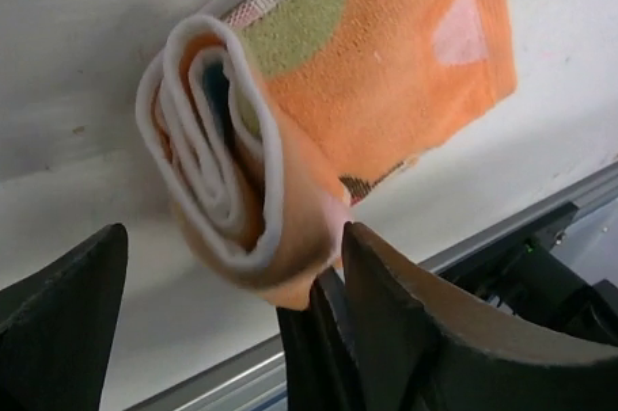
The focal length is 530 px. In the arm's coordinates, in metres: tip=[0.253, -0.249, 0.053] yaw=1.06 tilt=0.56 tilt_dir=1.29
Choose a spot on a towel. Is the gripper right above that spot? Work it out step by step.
Towel: pixel (393, 71)
Where the gripper would land: (236, 228)
Gap right in the image ≈ 0.083 m
Gap up in the image ≈ 0.007 m
Image right, in the arm's axes = (cos(yaw), sin(yaw)) = (cos(1.06), sin(1.06)) = (0.489, 0.872)
Image up, in the arm's axes = (-sin(yaw), cos(yaw)) = (-0.872, 0.489)
Move = gap right × image right + gap up × image up = 0.083 × (0.489, 0.872) + 0.007 × (-0.872, 0.489) = (0.034, 0.076) m
Target = tip + move = (0.253, -0.249) + (0.034, 0.076) = (0.287, -0.173) m
Length of the move = √(0.034² + 0.076²) = 0.083 m
Lined up (within 0.02 m)? 0.083 ≥ 0.02, so no
